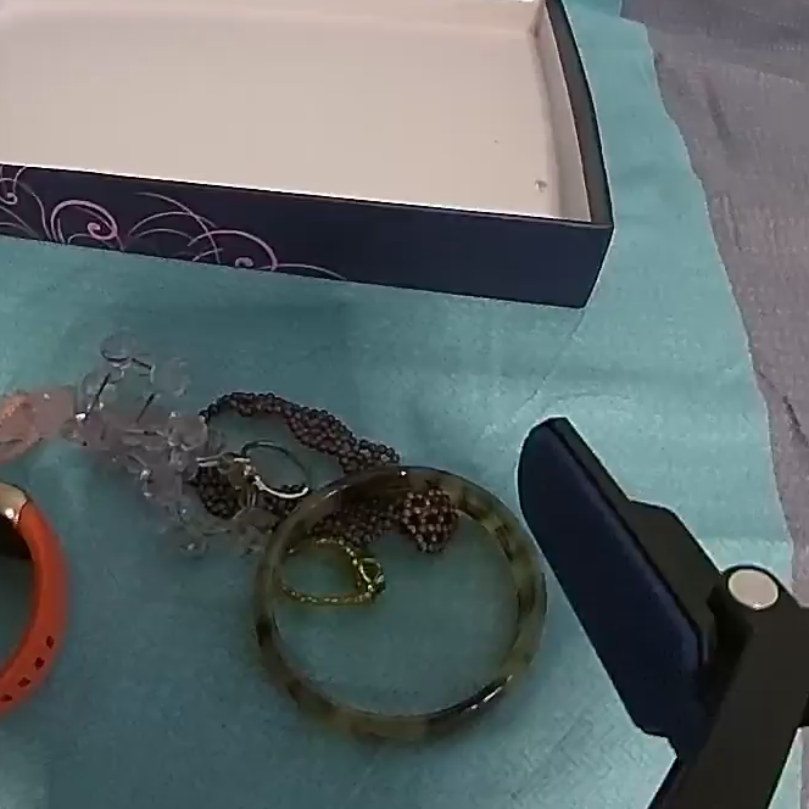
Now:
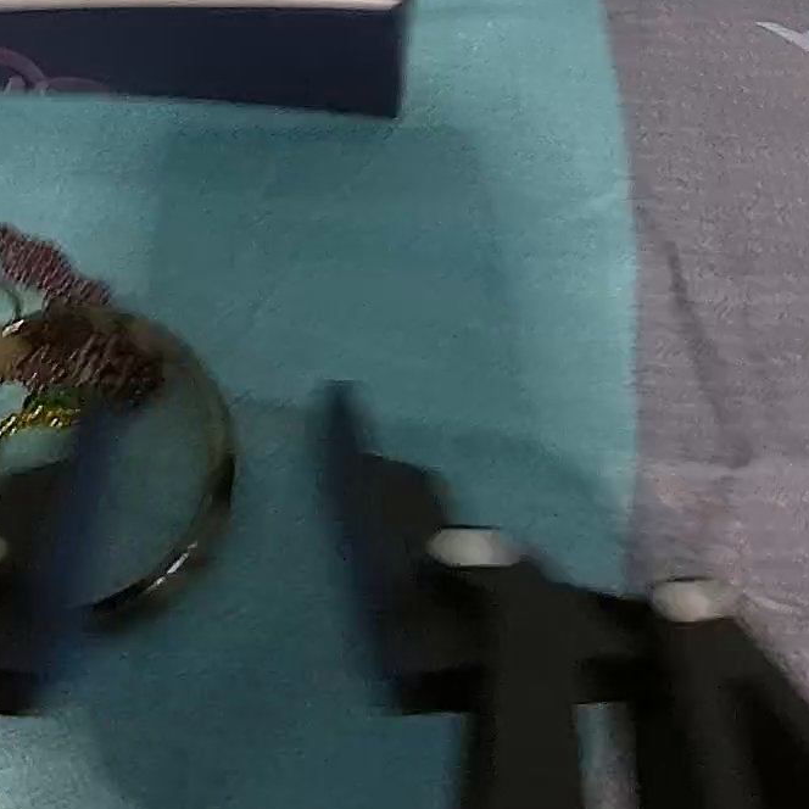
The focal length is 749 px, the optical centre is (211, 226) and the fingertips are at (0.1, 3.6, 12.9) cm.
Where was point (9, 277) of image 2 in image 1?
[297, 441]
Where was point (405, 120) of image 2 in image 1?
[585, 312]
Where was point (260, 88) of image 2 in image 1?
[478, 284]
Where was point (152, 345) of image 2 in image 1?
[461, 499]
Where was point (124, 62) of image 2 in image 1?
[357, 254]
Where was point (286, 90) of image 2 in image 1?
[501, 287]
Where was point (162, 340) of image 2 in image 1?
[471, 495]
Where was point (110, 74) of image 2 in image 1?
[340, 263]
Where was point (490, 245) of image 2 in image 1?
[665, 409]
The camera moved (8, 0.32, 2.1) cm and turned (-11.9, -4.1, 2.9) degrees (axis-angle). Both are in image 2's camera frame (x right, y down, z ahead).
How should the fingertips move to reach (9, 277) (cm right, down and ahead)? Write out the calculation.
Match in image 1: (297, 441)
Lens distortion: small
With the camera's turn undone = (297, 441) rotated by (11.9, 4.1, -2.9) degrees = (355, 276)
Disparity in x = 355 - 9 = 346 px
Pixels from centre = 355 - 211 = 144 px
Depth = (focal length · move right - pixels from centre · move ahead) / disparity = (749 · 8 - 144 · 2.1) / 346 = (5992 - 302.4) / 346 = 5689.6 / 346 = 16.4 cm
Right of the camera ≈ -4.6 cm
Down from the camera ≈ 1.1 cm
From the fingertips = (right, down, depth) - fingertips = (-4.6, 1.1, 16.4) - (0.1, 3.6, 12.9) = (-4.7, -2.5, 3.5) cm
Between the fingers? no
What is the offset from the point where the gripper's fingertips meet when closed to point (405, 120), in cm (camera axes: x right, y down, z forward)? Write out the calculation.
Match in image 1: (585, 312)
Lens distortion: too large to triangulate
Depth by eye ≈ 17.2 cm
Right of the camera ≈ 4.6 cm
Down from the camera ≈ -2.5 cm
From the fingertips = (right, down, depth) - fingertips = (4.6, -2.5, 17.2) - (0.1, 3.6, 12.9) = (4.5, -6.1, 4.3) cm
Between the fingers? no
